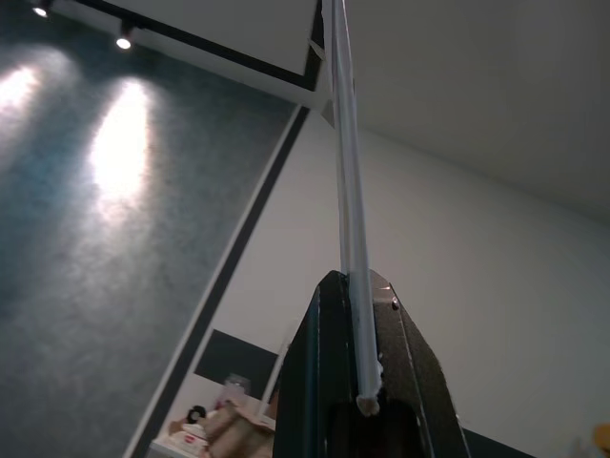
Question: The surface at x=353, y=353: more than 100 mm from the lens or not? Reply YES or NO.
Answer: NO

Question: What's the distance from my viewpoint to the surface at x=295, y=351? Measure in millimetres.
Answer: approximately 74 mm

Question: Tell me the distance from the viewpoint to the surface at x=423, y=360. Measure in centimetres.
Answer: approximately 7.1 cm

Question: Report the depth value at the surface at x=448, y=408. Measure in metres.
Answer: approximately 0.065 m

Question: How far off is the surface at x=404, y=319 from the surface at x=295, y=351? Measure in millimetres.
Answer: approximately 23 mm

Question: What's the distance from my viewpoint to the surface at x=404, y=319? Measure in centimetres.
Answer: approximately 7.9 cm

